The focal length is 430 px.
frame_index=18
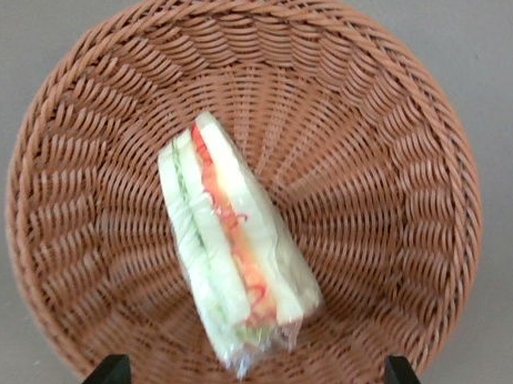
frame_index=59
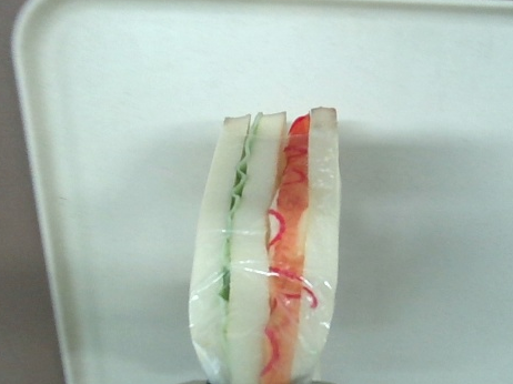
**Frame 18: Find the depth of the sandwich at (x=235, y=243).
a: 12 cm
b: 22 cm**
b

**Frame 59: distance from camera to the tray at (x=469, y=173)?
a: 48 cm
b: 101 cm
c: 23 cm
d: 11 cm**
c

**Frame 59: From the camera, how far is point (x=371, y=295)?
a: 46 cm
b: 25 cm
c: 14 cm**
b

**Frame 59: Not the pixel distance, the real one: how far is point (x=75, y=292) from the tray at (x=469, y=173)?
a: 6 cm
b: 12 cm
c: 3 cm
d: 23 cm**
d

